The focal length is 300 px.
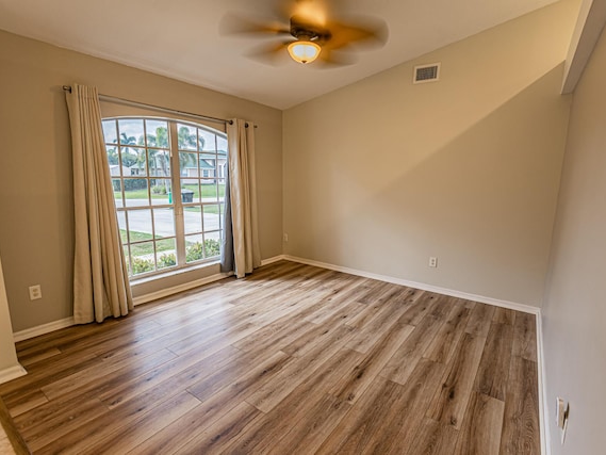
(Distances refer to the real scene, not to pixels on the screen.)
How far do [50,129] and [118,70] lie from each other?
2.72 ft

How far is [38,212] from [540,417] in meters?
3.89

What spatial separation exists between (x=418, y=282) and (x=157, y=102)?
3658 millimetres

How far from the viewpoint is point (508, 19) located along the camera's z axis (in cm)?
287

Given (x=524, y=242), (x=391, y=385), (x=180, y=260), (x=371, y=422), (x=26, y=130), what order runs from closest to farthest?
1. (x=371, y=422)
2. (x=391, y=385)
3. (x=26, y=130)
4. (x=524, y=242)
5. (x=180, y=260)

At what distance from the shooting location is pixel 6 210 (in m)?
2.36

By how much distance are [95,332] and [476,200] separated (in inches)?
156

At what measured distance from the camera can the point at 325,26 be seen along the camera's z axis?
8.11ft

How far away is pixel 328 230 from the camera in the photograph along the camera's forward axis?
453cm

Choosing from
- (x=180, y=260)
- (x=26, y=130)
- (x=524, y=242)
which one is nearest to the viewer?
(x=26, y=130)

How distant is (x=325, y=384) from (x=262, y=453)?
63 centimetres

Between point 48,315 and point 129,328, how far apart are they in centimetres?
68

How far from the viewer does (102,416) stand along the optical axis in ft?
5.71

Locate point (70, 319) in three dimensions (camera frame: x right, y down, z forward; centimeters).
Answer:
(-213, 84, 276)

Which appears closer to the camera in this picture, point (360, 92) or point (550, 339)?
point (550, 339)

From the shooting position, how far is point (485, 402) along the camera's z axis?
1.85 m

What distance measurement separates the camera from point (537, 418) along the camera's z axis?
1728 mm

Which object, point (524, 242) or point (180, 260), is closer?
point (524, 242)

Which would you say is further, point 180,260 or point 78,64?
point 180,260

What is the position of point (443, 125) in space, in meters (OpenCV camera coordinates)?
(1.59, -1.16, 3.35)

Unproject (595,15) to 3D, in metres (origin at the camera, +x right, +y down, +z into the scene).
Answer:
(1.42, -1.03, 1.43)

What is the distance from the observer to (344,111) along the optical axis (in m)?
4.09

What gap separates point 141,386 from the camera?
199 centimetres
